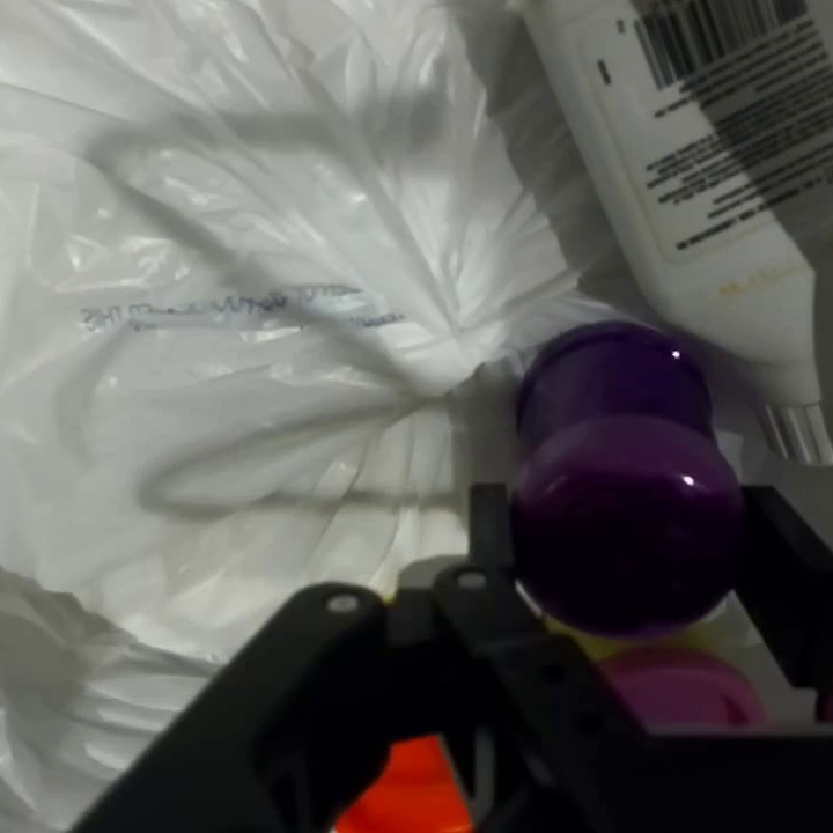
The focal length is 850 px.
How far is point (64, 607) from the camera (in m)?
0.225
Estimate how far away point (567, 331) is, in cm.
19.5
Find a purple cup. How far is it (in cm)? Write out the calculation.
Location: (627, 492)
Edges: (518, 479), (737, 479)
Size in the image = 737 - 518 = 219 px
Actual size ~ 3.7 cm
Distance = focal length * actual size / size in the image = 850 * 3.7 / 219 = 14.4 cm
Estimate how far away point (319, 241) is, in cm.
17.7
